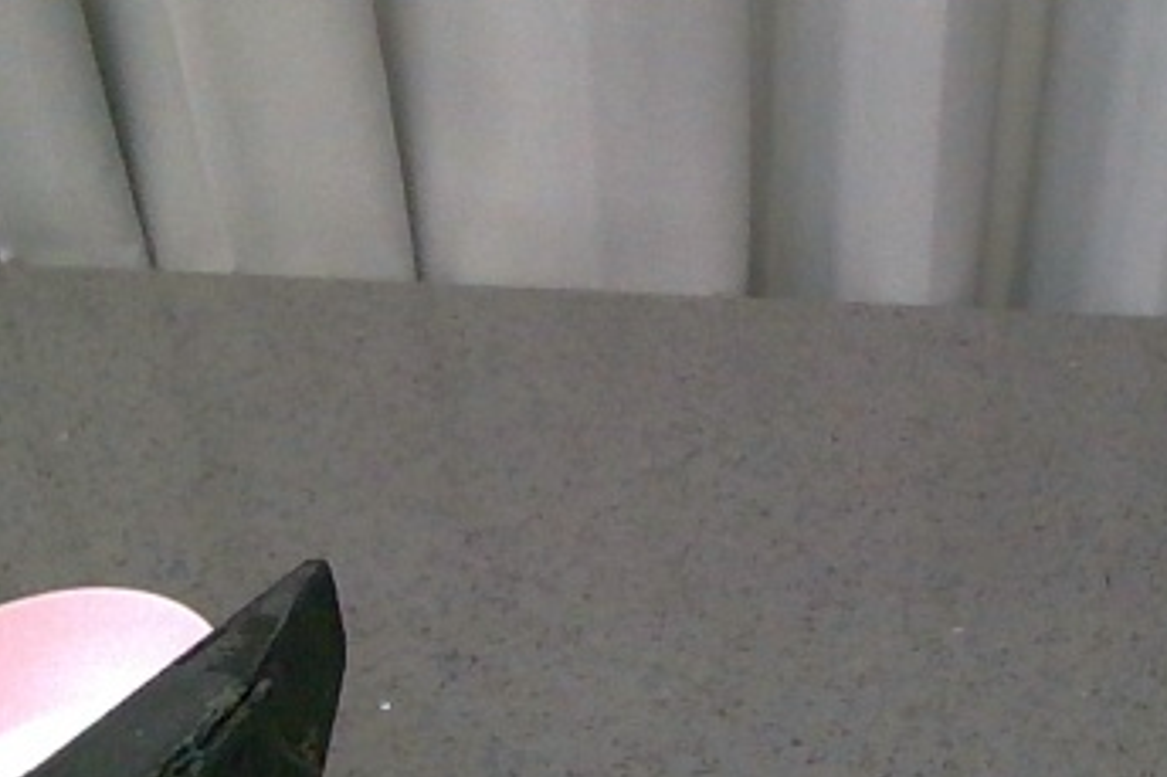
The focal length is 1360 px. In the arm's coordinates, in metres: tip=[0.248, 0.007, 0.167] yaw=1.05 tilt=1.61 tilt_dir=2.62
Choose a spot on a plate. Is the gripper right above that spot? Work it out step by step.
Plate: at (5, 683)
Where the gripper would land: below the picture
Offset right in the picture ≈ -0.255 m
Offset up in the picture ≈ 0.243 m
Picture right, in the arm's axes = (cos(yaw), sin(yaw)) = (cos(1.05), sin(1.05)) = (0.498, 0.867)
Picture up, in the arm's axes = (-sin(yaw), cos(yaw)) = (-0.867, 0.498)
Move = offset right × picture right + offset up × picture up = -0.255 × (0.498, 0.867) + 0.243 × (-0.867, 0.498) = (-0.338, -0.100) m
New position = tip + move = (0.248, 0.007) + (-0.338, -0.100) = (-0.090, -0.093) m
Length of the move = √((-0.338)² + (-0.100)²) = 0.352 m
Lined up (within 0.02 m)? 0.352 ≥ 0.02, so no
